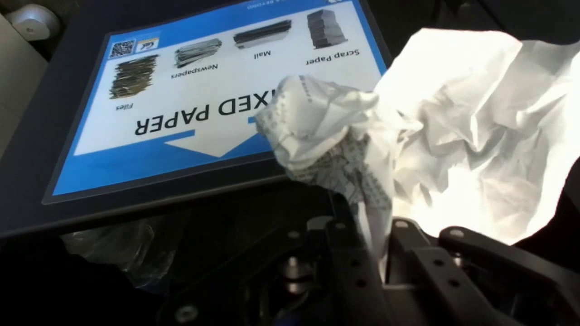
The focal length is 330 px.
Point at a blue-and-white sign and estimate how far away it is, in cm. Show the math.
Location: (192, 70)
Endpoints: (83, 115), (378, 49)
Span in pixels = √((378 - 83)² + (115 - 49)²) = 302 px
True span ≈ 28.3 cm
Depth = focal length × true span / span in pixels = 330 × 28.3 / 302 = 30.9 cm
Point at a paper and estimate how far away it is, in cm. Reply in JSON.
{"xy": [446, 150], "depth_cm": 16.3}
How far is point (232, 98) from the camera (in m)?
0.29
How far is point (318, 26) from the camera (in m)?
0.33
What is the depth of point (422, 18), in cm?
30.3
